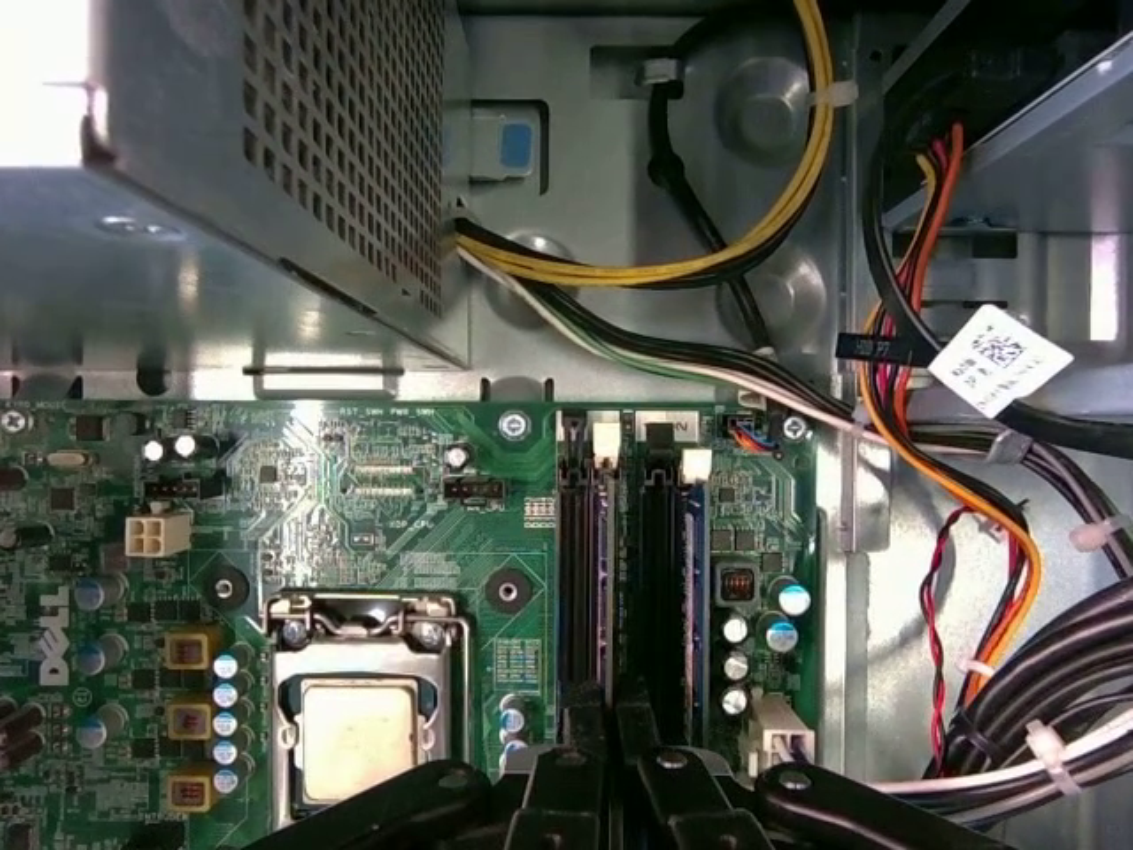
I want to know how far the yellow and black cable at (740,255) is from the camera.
6.1 inches.
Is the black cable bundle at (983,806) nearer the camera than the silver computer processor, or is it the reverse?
The black cable bundle.
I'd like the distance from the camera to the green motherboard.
7.2 inches.
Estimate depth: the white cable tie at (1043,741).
4.7 inches.
